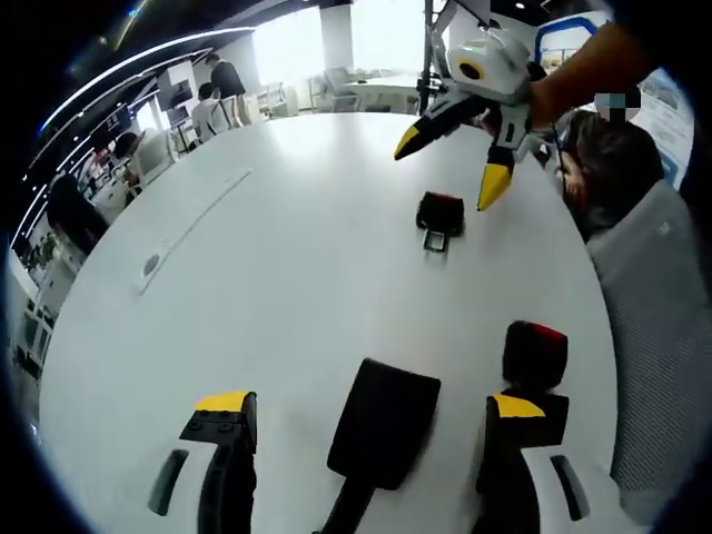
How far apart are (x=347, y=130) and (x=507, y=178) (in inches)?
17.30

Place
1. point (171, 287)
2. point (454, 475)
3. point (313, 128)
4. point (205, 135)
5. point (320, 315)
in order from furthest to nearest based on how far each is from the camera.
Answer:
point (205, 135), point (313, 128), point (171, 287), point (320, 315), point (454, 475)

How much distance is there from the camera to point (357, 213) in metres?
0.26

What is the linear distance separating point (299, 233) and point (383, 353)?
0.16 meters

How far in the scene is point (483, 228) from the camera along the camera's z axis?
0.24 m

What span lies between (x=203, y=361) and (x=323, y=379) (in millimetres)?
111

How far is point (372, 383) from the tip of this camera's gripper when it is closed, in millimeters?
6

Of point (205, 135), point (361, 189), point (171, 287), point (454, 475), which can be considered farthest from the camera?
point (205, 135)

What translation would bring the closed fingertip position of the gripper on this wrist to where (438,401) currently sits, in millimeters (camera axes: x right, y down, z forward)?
(45, 20, 23)

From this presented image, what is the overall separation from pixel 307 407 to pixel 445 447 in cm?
9.6

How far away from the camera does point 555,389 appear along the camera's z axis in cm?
12.9

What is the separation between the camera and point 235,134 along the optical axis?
2.053ft

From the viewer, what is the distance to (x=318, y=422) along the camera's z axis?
0.13 m

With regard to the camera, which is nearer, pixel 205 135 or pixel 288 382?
pixel 288 382

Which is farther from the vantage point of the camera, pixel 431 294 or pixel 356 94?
pixel 356 94

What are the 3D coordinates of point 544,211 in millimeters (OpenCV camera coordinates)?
(262, -106, 264)

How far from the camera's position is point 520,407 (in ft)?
0.25

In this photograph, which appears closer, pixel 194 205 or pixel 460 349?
pixel 460 349

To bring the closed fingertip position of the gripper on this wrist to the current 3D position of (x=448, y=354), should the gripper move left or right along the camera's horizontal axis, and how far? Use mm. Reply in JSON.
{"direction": "right", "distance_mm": 56}

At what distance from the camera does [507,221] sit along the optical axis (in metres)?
0.25

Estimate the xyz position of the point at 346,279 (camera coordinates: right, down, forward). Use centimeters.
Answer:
(-1.8, -0.3, 20.2)

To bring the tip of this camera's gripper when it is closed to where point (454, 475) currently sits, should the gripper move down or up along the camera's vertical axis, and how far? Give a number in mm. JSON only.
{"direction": "down", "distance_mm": 65}

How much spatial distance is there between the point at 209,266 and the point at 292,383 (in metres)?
0.17

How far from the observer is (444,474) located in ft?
0.35

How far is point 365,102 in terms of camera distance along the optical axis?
1.71 meters

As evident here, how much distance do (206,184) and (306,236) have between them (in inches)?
13.06

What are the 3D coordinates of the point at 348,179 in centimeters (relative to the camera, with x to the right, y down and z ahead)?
(-2.6, -14.7, 30.8)
